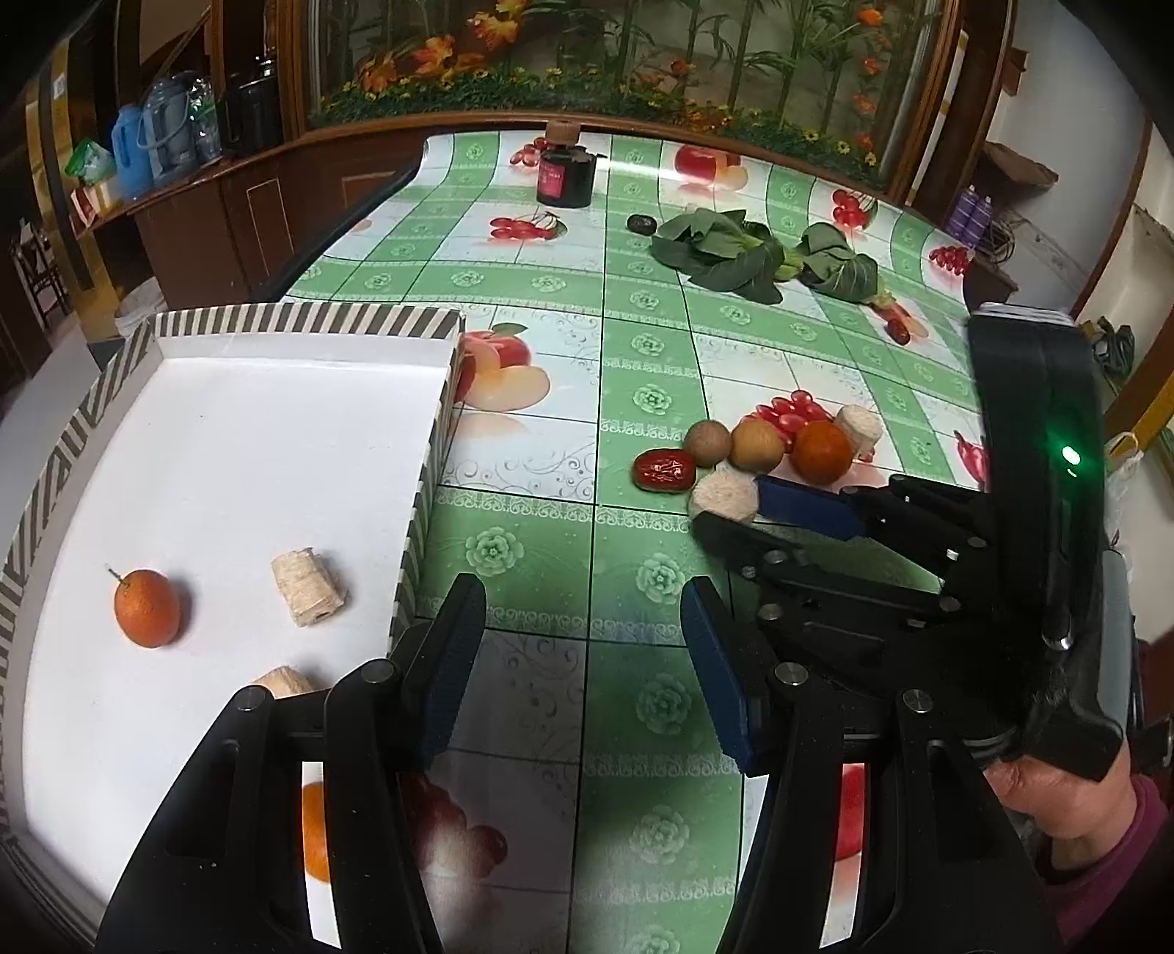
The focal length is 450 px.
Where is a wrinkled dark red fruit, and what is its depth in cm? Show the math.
Location: (666, 468)
Opposite edges: (632, 470), (695, 470)
Apparent size = 695 - 632 = 63 px
Actual size ≈ 2.8 cm
Depth = focal length × actual size / apparent size = 450 × 2.8 / 63 = 20.0 cm
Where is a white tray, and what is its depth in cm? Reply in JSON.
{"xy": [242, 435], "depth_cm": 18.3}
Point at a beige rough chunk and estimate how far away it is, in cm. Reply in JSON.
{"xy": [312, 597], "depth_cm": 13.2}
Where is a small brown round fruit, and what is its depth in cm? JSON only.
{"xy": [756, 452], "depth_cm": 19.9}
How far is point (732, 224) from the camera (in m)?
0.326
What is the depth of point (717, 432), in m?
0.203
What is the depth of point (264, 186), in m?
0.838
